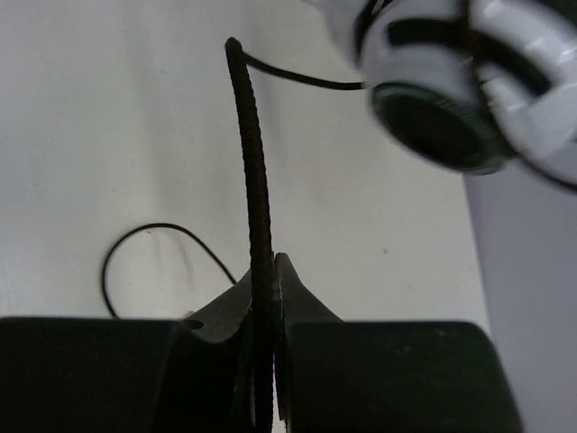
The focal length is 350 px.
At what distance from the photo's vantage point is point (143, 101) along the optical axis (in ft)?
1.24

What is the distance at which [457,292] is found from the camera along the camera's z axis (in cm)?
60.5

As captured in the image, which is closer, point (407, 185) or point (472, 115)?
point (472, 115)

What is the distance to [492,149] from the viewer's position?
145mm

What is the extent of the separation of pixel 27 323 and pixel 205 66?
1.432ft

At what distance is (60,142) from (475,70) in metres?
0.35

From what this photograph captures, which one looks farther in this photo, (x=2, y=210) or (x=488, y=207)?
(x=488, y=207)

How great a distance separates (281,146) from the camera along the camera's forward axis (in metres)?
0.46

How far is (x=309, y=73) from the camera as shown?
0.49 meters

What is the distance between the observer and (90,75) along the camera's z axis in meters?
0.35

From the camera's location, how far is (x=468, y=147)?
15.2 centimetres

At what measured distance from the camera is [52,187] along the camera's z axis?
330 mm

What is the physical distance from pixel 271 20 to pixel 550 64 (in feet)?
1.40

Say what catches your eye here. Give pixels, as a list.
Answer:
- thin cord (254, 162)

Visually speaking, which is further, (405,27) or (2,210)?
(2,210)

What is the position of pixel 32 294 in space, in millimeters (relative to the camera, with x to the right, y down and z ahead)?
(-231, 65, 314)

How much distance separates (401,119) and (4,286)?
1.142 ft

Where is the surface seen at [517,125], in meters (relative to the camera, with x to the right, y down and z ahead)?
(0.089, -0.037, 0.136)
